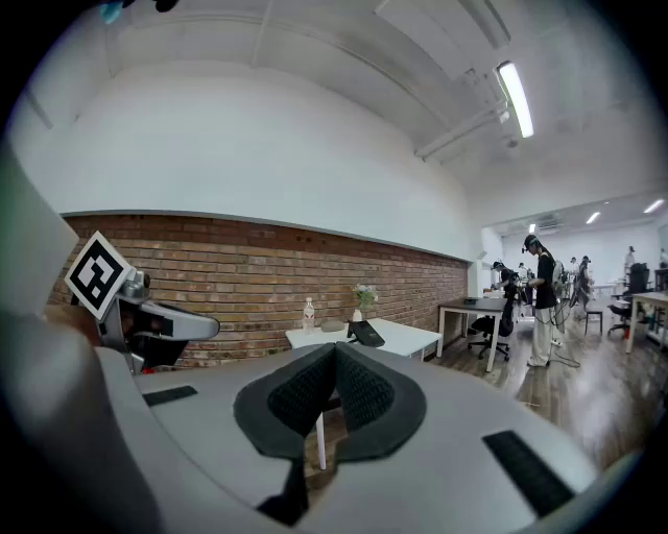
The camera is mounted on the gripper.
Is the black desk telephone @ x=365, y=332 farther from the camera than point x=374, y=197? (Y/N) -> N
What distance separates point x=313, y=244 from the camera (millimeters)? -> 1129 mm
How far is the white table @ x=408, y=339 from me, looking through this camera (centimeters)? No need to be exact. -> 81 cm
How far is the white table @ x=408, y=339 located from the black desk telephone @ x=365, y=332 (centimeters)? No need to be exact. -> 27 cm
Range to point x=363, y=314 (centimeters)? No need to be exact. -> 129 cm
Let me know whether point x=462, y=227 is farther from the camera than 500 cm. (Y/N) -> N
